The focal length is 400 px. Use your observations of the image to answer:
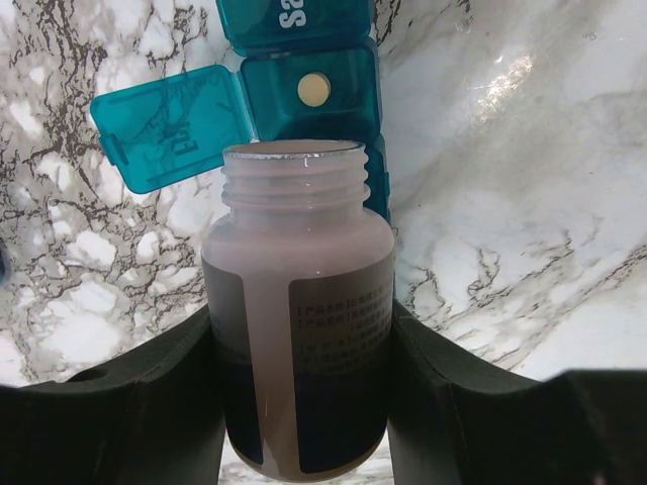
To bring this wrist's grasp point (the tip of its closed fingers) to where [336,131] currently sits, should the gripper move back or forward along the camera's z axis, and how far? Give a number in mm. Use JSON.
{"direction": "back", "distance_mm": 24}

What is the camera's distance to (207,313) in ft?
0.37

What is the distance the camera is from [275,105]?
123 millimetres

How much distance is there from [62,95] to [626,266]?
0.762 feet

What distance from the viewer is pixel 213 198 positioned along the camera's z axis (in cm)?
17.1

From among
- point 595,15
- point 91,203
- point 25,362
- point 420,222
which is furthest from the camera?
point 25,362

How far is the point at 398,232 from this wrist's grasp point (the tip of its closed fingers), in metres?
0.05

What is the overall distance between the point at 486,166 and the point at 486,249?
0.126ft

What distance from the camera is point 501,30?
114mm

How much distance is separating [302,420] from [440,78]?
0.356 ft

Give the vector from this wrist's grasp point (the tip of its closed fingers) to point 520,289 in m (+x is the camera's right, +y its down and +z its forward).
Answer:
(0.092, 0.000, 0.025)

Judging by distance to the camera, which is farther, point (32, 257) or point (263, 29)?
point (32, 257)

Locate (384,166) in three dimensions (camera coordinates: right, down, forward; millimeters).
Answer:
(19, -27, 130)

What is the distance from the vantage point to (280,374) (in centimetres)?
9.2

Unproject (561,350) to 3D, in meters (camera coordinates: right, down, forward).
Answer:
(0.116, 0.051, 0.194)

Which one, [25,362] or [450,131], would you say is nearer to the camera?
[450,131]

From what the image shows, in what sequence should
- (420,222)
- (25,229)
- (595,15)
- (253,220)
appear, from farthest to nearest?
(25,229) > (420,222) > (595,15) > (253,220)

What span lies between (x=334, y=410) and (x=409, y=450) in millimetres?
24

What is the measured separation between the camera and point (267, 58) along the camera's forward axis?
0.11 meters

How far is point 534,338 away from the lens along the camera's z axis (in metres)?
0.19

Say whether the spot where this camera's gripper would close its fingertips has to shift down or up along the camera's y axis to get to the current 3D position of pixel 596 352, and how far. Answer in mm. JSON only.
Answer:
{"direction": "down", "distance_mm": 32}

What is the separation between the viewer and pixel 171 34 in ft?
0.43

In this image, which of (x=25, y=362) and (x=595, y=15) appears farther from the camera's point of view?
(x=25, y=362)

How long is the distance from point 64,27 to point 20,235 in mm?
125

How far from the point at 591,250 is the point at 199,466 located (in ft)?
0.51

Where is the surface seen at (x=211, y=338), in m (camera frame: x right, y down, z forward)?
(-0.030, 0.024, 0.102)

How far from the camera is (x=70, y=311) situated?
24.8 centimetres
